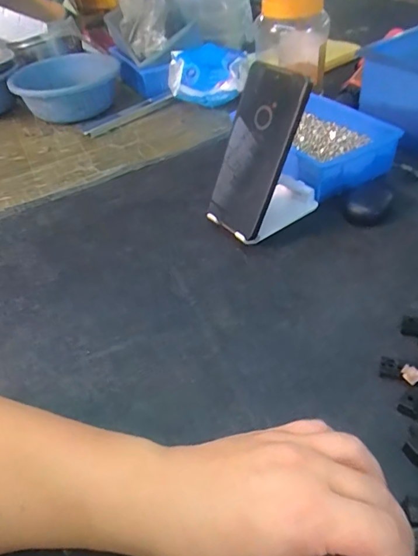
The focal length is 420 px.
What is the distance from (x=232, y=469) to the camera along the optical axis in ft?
0.756

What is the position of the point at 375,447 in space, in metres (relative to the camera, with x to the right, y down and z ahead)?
(0.118, 0.121, 0.300)

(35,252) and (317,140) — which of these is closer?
(35,252)

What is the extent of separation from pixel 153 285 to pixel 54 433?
20.5 centimetres

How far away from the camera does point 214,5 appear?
92.8 centimetres

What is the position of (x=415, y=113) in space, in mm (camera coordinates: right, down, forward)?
(274, -219, 562)

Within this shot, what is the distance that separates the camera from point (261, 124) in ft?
1.406

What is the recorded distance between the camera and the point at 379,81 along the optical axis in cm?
59.2

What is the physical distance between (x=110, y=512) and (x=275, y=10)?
2.199 feet

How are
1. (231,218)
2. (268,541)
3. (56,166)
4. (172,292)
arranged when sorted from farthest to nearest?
(56,166) > (231,218) > (172,292) > (268,541)

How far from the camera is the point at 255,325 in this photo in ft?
1.277

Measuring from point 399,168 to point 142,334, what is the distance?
40.5 centimetres

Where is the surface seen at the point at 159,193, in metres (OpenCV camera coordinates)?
(-0.068, -0.115, 0.576)

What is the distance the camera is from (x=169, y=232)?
0.504m

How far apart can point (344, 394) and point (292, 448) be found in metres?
0.109

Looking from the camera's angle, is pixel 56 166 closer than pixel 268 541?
No

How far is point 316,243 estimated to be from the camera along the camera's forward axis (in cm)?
47.1

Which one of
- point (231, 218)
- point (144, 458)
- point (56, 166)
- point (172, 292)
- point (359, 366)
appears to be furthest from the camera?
point (56, 166)

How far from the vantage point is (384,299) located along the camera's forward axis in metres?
0.397

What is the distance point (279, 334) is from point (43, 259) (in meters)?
0.286

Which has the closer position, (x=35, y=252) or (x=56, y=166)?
(x=35, y=252)

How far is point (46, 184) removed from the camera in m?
0.634

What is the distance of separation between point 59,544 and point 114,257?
0.991ft
